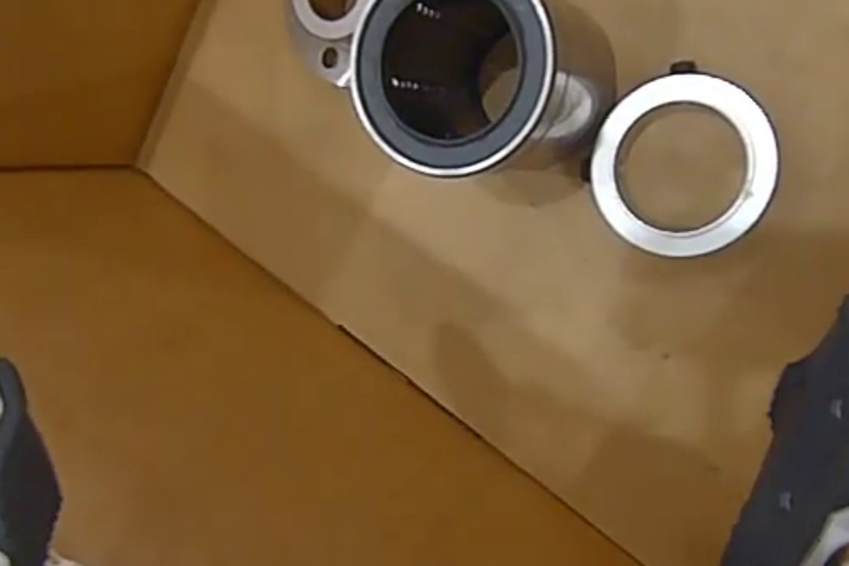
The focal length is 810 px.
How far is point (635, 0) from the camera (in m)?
0.230
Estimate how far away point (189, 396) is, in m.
0.219
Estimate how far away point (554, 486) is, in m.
0.269
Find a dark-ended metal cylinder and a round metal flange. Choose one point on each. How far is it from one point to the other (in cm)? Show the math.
Dark-ended metal cylinder: at (474, 68), depth ≈ 23.0 cm
Round metal flange: at (685, 87), depth ≈ 22.1 cm
Difference in the image plane ≈ 5.9 cm
Depth difference = 23.0 - 22.1 = 0.9 cm
Total distance = √(difference in the image plane² + depth difference²) = √(5.9² + 0.9²) = 6.0 cm
